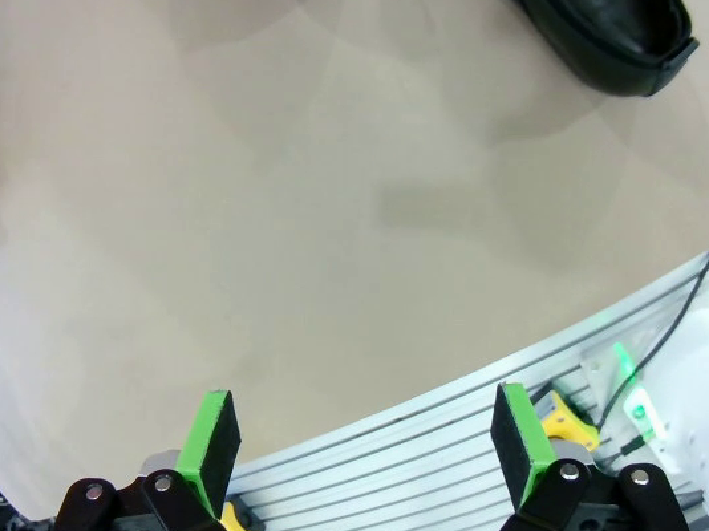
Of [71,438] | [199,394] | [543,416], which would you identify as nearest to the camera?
[199,394]

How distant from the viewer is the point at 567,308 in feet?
1.073

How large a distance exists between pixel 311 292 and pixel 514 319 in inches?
6.00

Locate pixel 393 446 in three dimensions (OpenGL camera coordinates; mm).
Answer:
(48, -222, -562)

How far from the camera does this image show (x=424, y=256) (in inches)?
13.23

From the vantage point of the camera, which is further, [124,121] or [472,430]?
[472,430]

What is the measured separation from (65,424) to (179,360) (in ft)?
0.756

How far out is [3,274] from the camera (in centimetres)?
43.2

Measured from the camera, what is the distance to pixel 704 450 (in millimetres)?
309

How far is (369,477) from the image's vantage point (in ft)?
1.923

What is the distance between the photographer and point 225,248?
36.5 cm

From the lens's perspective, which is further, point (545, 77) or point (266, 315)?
point (266, 315)

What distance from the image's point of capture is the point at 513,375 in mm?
499

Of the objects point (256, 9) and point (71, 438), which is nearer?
point (256, 9)

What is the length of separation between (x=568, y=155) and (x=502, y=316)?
12.4 centimetres

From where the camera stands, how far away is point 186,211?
36.1 centimetres

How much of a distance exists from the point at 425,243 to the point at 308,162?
0.099 meters

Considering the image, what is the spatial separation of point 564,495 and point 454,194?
0.839 feet

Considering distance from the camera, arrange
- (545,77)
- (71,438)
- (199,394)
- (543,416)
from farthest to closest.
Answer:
1. (71,438)
2. (543,416)
3. (199,394)
4. (545,77)

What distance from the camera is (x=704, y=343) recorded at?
0.385 m

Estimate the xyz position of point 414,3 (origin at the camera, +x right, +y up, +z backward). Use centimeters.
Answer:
(3.9, 17.1, -28.1)

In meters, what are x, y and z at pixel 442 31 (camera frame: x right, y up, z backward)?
(0.057, 0.152, -0.284)

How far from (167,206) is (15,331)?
0.288 metres
